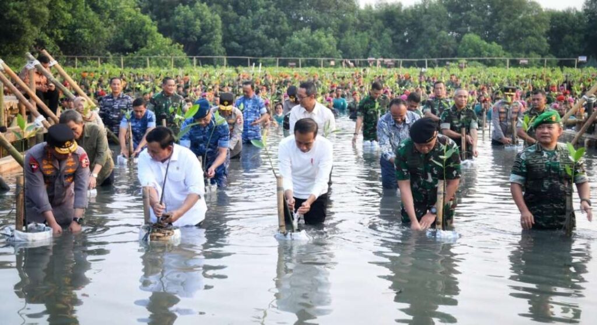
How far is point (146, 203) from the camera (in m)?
8.391
